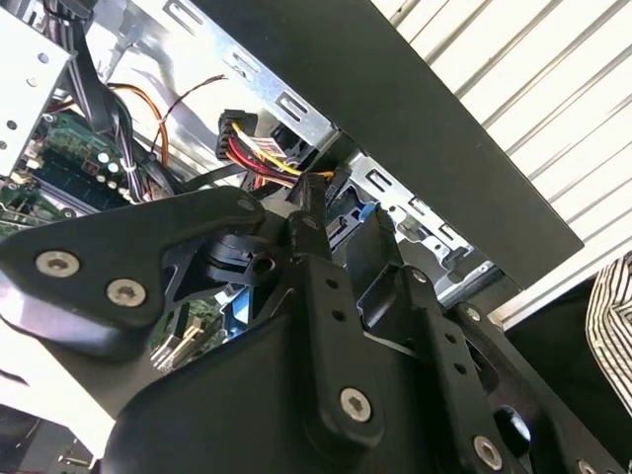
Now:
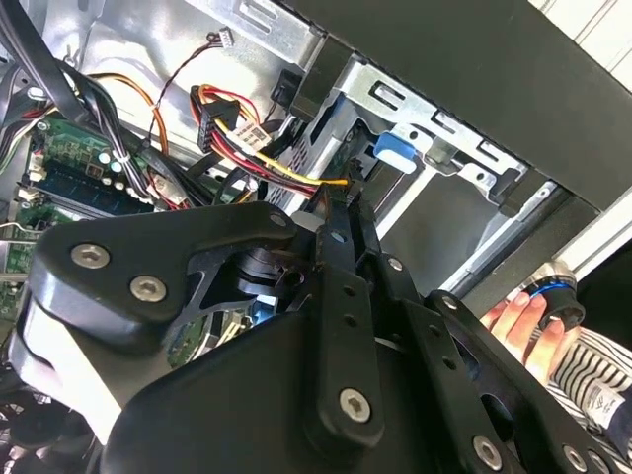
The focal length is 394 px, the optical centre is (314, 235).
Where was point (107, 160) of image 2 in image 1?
[105, 160]
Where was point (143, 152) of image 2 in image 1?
[148, 164]
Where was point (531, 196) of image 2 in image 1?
[474, 269]
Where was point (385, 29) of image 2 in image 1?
[387, 136]
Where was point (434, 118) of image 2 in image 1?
[411, 202]
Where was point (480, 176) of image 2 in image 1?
[437, 246]
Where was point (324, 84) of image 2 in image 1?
[332, 164]
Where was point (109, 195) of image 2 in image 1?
[100, 191]
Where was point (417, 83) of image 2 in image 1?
[403, 177]
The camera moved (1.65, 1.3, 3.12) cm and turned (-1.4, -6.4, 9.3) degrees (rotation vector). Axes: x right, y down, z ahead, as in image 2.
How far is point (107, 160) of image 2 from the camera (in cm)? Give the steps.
In image 1: (105, 160)
Lens distortion: small
Corrected for the turn = (105, 160) rotated by (1.4, 6.4, -9.3) degrees = (148, 184)
Disparity in x = 148 - 107 = 41 px
Pixels from centre = 148 - 314 = -166 px
Depth = (focal length * move right - pixels from centre * move ahead) / disparity = (394 * 1.65 - (-166) * 3.12) / 41 = (650.1 - (-517.92)) / 41 = 1168.02 / 41 = 28.5 cm
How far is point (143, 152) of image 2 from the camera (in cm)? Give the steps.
In image 1: (148, 164)
Lens distortion: small
Corrected for the turn = (148, 164) rotated by (1.4, 6.4, -9.3) degrees = (187, 180)
Disparity in x = 187 - 143 = 44 px
Pixels from centre = 187 - 314 = -127 px
Depth = (focal length * move right - pixels from centre * move ahead) / disparity = (394 * 1.65 - (-127) * 3.12) / 44 = (650.1 - (-396.24)) / 44 = 1046.34 / 44 = 23.8 cm
